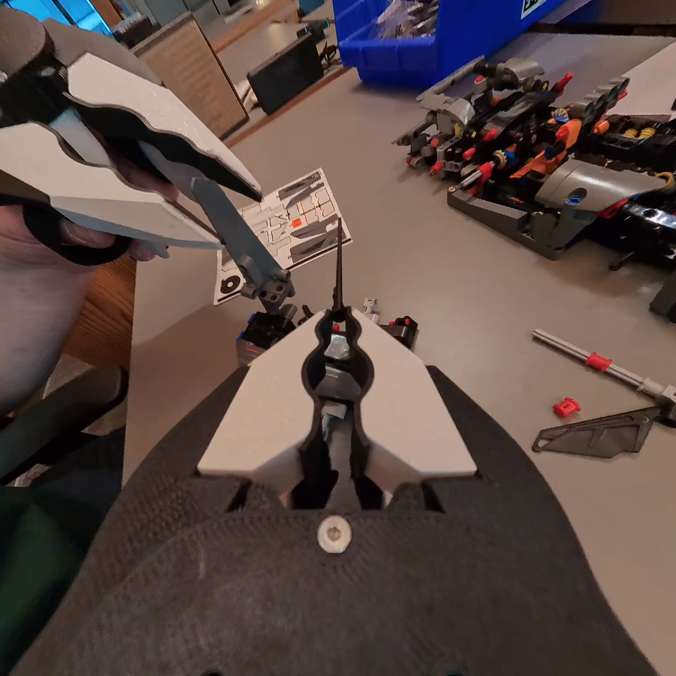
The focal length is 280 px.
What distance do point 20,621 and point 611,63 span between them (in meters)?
0.60

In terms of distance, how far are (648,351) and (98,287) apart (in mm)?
700

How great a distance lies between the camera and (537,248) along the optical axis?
0.611 ft

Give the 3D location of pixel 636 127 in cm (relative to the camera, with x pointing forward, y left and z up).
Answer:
(16.9, -17.9, 12.6)

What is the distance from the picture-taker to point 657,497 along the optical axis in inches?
4.46

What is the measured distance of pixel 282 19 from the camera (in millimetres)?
1079

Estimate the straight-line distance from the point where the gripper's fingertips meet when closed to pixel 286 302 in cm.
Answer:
10.8

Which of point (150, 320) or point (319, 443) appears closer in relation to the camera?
point (319, 443)

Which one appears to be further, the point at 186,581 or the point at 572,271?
the point at 572,271

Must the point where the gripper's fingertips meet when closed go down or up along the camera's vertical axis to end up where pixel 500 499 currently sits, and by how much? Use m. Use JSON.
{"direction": "down", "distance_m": 0.048}

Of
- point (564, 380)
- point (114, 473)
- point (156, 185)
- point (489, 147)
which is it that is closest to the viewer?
point (564, 380)

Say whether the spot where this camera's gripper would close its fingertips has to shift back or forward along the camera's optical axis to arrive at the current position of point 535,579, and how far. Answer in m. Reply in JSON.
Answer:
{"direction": "back", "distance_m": 0.108}

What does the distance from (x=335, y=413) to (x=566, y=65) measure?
0.41m

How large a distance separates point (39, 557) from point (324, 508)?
0.20 meters

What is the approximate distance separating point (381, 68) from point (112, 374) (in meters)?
0.56

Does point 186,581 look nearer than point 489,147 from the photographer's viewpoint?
Yes

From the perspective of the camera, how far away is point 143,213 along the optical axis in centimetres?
11.4

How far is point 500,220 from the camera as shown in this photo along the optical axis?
0.656 feet

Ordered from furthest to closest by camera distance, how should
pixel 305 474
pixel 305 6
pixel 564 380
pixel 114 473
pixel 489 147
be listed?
pixel 305 6 → pixel 114 473 → pixel 489 147 → pixel 564 380 → pixel 305 474

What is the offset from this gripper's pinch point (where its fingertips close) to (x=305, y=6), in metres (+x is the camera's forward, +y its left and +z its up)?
(0.863, 0.117, 1.171)

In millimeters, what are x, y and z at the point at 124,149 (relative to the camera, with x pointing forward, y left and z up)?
(153, 115, 102)

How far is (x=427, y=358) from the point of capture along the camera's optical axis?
177mm

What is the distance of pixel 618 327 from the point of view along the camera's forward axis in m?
0.15

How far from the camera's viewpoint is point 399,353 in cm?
10.0

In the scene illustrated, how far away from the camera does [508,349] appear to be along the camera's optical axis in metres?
0.16

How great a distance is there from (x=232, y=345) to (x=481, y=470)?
221 mm

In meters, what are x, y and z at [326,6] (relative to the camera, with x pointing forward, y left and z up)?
(0.873, 0.034, 1.021)
